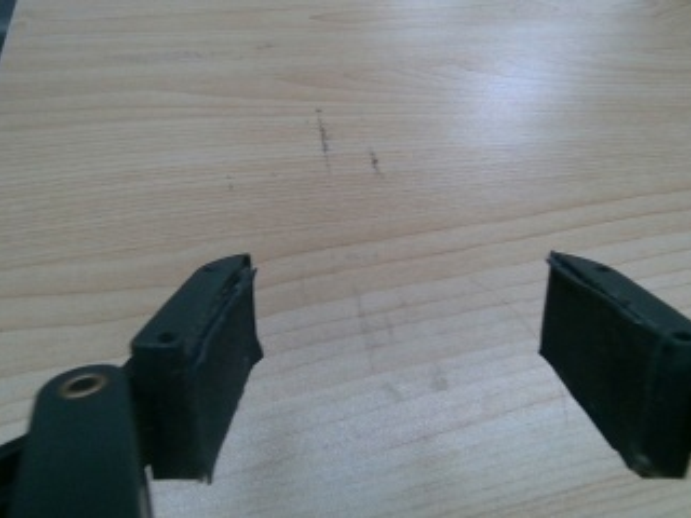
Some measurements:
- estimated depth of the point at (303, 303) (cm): 17.1
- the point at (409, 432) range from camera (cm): 14.8
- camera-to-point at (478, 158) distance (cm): 21.6
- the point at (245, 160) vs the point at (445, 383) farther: point at (245, 160)
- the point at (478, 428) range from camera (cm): 14.9
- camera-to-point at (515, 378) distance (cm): 15.9
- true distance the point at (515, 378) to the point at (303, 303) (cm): 7.8
